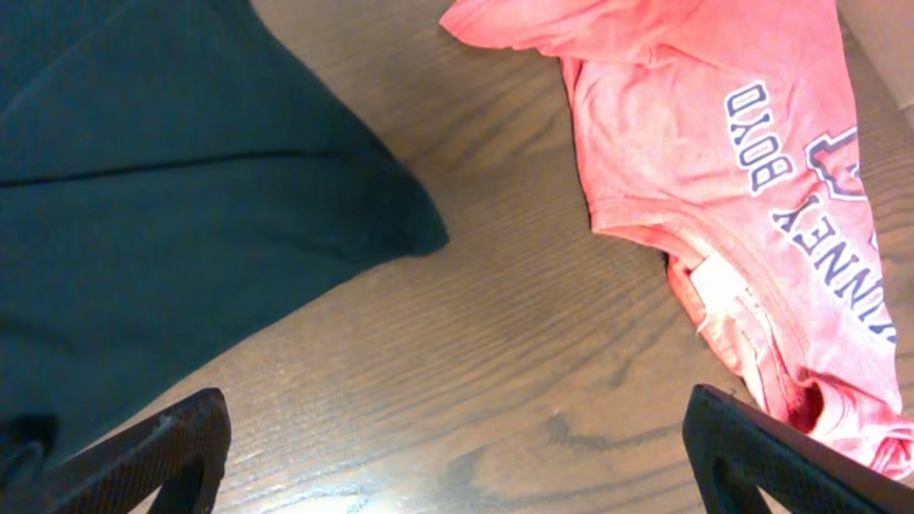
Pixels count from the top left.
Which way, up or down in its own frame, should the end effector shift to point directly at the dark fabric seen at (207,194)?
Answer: down
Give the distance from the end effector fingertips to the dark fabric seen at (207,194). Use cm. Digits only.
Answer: 28.5
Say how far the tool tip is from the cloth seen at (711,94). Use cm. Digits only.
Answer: 37.9
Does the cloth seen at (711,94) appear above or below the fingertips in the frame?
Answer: above
